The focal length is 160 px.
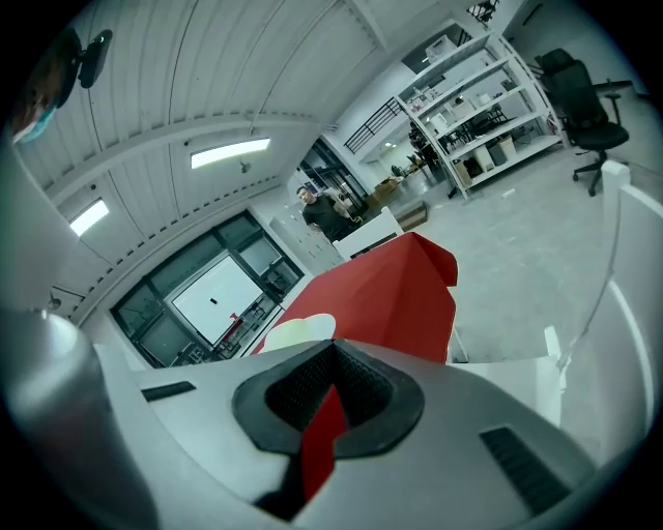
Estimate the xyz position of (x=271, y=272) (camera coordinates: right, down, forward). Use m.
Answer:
(-1.313, 0.163, 3.182)

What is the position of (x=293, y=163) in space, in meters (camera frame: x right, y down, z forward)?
(-0.906, -2.293, 3.102)

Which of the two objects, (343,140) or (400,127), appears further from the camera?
(343,140)

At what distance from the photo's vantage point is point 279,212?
2856mm

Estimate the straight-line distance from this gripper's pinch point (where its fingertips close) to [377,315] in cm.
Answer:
16.2

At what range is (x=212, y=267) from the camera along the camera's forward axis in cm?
197.2

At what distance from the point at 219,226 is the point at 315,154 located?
3.531 m

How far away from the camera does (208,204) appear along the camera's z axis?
2327 mm

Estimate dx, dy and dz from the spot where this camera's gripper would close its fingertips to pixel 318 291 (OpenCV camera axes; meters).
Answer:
(-0.050, 0.044, 0.463)

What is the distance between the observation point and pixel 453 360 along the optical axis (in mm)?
615

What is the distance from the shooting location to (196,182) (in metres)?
1.681

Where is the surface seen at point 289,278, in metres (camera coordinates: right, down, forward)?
(-0.988, 0.309, 3.399)

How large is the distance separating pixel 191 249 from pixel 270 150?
2.390 metres

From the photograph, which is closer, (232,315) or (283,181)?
(232,315)

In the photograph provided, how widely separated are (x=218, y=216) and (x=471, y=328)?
12.166ft

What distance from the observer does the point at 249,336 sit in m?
2.379

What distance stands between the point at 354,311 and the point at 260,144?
2.372m

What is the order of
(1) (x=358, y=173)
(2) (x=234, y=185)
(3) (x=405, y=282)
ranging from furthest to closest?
1. (1) (x=358, y=173)
2. (2) (x=234, y=185)
3. (3) (x=405, y=282)

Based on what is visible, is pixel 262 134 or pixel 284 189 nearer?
pixel 262 134

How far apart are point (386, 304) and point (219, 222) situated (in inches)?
138.51

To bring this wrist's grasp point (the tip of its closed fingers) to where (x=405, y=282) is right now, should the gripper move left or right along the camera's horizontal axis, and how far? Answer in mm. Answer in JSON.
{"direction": "right", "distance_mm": 142}

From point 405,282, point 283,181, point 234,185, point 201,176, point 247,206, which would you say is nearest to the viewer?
point 405,282

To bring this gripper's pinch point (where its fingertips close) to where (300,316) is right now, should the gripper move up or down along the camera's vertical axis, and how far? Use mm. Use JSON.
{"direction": "down", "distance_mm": 112}

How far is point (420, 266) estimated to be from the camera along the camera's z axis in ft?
1.116

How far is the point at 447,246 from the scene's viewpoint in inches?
53.74

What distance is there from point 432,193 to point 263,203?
3.351 metres

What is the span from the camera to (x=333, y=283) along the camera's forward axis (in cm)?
52.8
